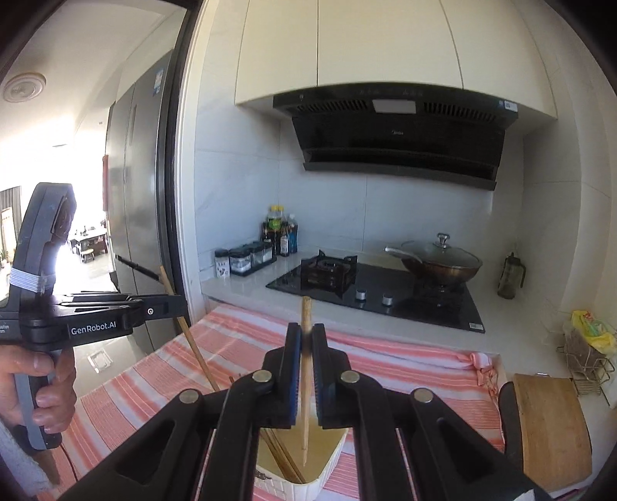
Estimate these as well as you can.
the point at [129, 288] depth (from camera):
1206 millimeters
the point at [129, 288] → the point at [223, 310] length:
948 millimeters
further back: the point at [404, 76] or the point at [398, 203]:
the point at [398, 203]
the point at [398, 203] to the point at [404, 76] dist:
597 millimeters
the point at [223, 310] depth (from camera):
767 millimeters
camera range to the point at [225, 345]:
601 millimeters
the point at [125, 389] camera range:
381 millimeters
measured depth of the point at [233, 111]:
816 millimeters
